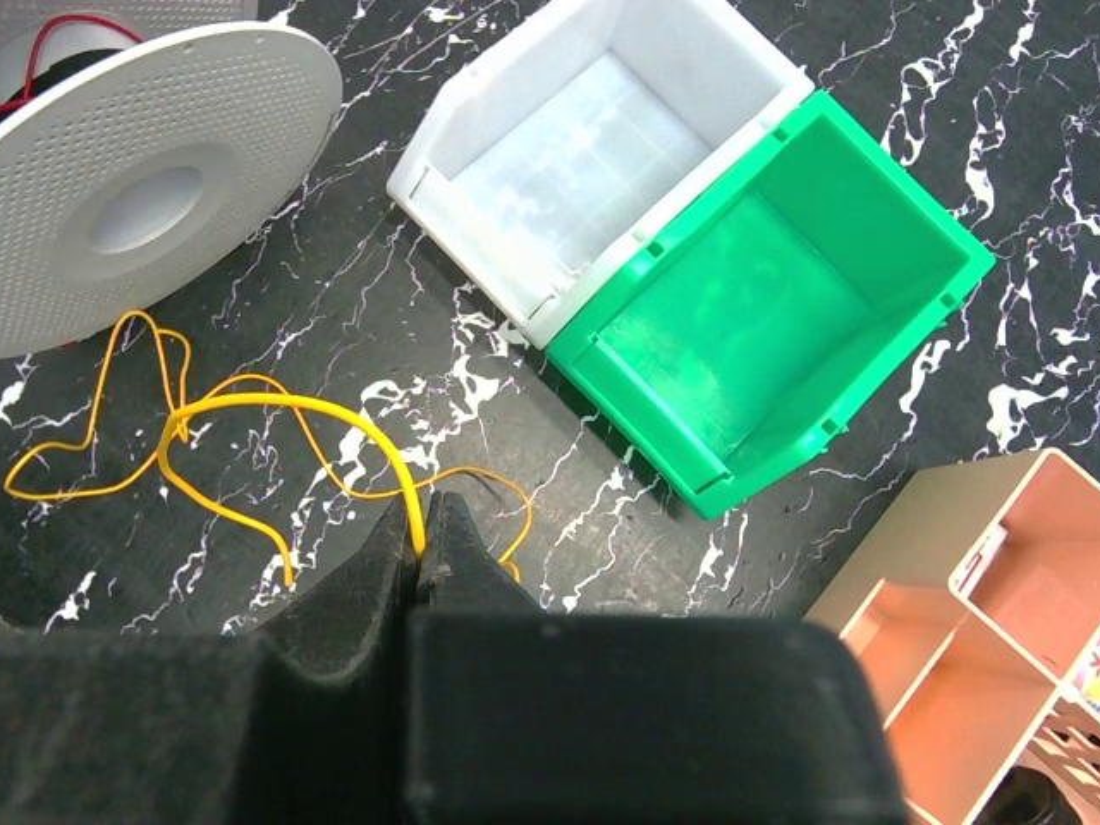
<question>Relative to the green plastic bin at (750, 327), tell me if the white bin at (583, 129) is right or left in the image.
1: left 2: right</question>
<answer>1</answer>
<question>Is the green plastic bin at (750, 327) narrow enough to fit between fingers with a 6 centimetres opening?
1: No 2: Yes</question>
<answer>1</answer>
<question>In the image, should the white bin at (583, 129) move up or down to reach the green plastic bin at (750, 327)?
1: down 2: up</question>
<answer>1</answer>
